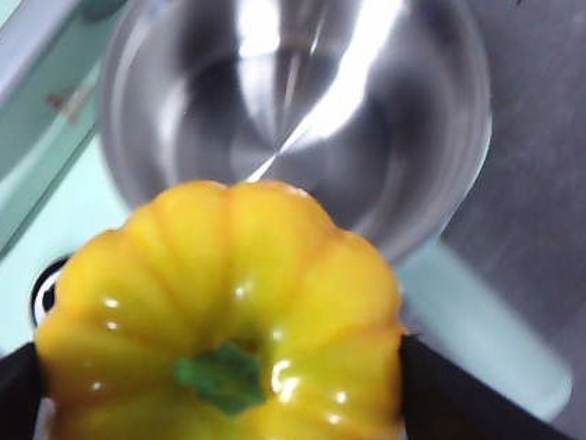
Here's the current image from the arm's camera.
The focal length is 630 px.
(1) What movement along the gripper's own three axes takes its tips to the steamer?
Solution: right: 4.1cm, up: 2.0cm, forward: 22.6cm
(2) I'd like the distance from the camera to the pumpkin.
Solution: around 10.6cm
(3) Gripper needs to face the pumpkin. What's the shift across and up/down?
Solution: left: 0.0cm, up: 1.0cm
